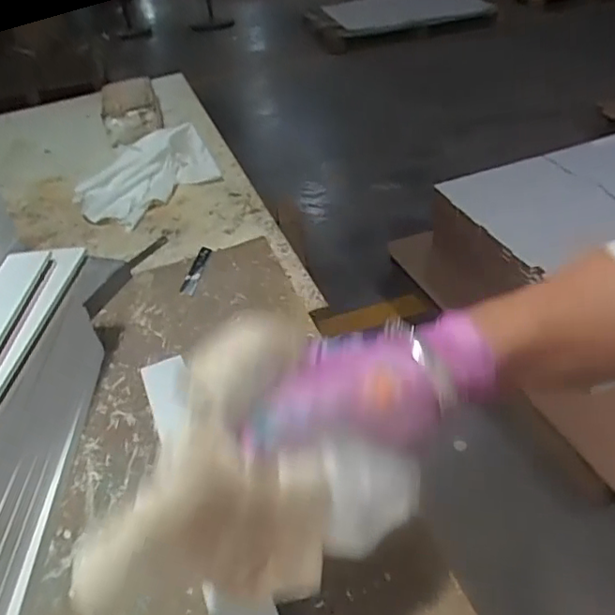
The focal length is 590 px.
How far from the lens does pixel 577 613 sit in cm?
126.6

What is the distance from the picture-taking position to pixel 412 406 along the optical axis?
0.306 m

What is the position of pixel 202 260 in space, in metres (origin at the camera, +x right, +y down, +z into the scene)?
(-0.137, -0.062, 0.772)

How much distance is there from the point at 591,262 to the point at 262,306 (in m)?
0.396

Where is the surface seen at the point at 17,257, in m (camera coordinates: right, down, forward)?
(-0.268, -0.046, 0.544)

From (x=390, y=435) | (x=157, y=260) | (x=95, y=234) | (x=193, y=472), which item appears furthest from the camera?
(x=95, y=234)

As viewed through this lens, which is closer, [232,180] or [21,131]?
[232,180]

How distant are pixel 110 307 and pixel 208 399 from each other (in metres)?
0.497

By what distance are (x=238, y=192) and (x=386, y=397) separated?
0.720 meters

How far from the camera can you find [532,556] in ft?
4.185

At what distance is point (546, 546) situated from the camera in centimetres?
128.8

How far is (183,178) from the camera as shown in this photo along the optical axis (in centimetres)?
100.5

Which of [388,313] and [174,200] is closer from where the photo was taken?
[174,200]

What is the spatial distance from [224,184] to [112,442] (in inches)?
22.30

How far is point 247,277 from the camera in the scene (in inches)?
28.48

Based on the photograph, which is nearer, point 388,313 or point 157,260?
point 157,260

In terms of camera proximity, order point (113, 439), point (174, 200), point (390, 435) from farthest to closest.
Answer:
point (174, 200) → point (113, 439) → point (390, 435)

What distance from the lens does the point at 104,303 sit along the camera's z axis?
718mm

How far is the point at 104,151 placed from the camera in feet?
3.859

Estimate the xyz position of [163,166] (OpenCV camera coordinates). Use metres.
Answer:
(-0.242, -0.237, 0.991)

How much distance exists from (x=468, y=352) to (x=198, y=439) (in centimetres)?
14.9

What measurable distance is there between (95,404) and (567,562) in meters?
1.156

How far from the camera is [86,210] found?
3.164 ft
